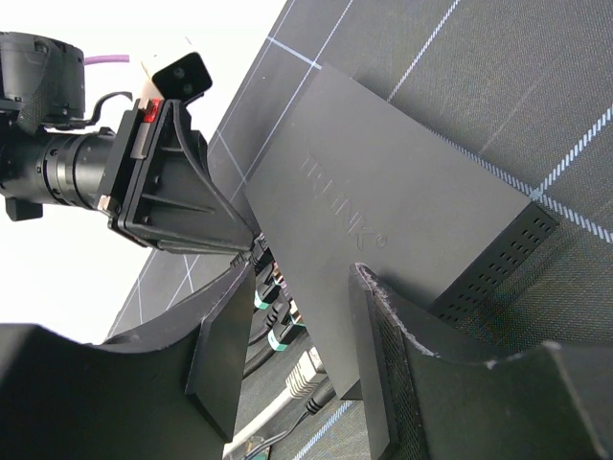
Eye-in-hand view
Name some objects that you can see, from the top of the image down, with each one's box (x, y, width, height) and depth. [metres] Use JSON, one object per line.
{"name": "black mini computer box", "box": [246, 66, 310, 333], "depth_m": 0.177}
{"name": "black cable", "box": [250, 251, 24, 24], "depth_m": 0.233}
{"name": "black cable", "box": [248, 325, 24, 21], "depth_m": 0.230}
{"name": "black cable", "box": [243, 345, 33, 35], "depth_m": 0.222}
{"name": "white ethernet cable", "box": [223, 347, 103, 111], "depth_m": 0.170}
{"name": "black cable", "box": [306, 378, 29, 37], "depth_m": 0.173}

